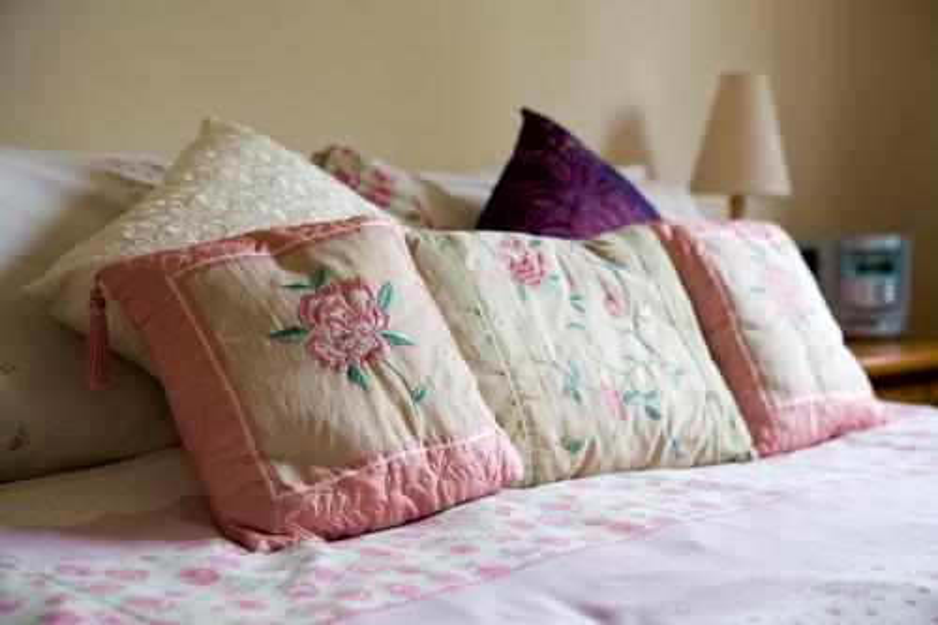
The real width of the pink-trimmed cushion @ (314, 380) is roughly 37 cm.
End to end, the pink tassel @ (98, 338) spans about 12 cm.
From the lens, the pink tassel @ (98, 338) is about 212 cm away.
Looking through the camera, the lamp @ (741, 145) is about 375 cm away.
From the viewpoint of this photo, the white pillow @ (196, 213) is 225 cm away.
